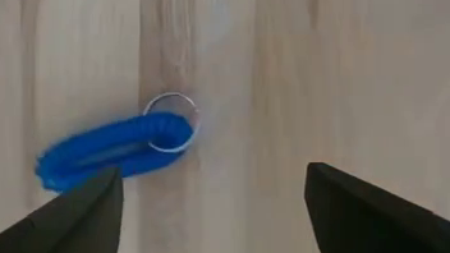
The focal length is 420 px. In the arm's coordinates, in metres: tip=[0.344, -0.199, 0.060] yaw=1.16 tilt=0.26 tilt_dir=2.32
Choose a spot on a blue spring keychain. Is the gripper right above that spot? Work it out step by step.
Blue spring keychain: pixel (141, 143)
Where the gripper would land: (184, 138)
Offset right in the image ≈ -0.018 m
Offset up in the image ≈ -0.002 m
Image right, in the arm's axes = (cos(yaw), sin(yaw)) = (cos(1.16), sin(1.16)) = (0.399, 0.917)
Image up, in the arm's axes = (-sin(yaw), cos(yaw)) = (-0.917, 0.399)
Move = offset right * image right + offset up * image up = -0.018 * (0.399, 0.917) + (-0.002) * (-0.917, 0.399) = (-0.005, -0.017) m
Target = tip + move = (0.344, -0.199) + (-0.005, -0.017) = (0.339, -0.216) m
Distance to move = sqrt((-0.005)^2 + (-0.017)^2) = 0.018 m
Lined up (within 0.02 m)? 0.018 < 0.02, so yes
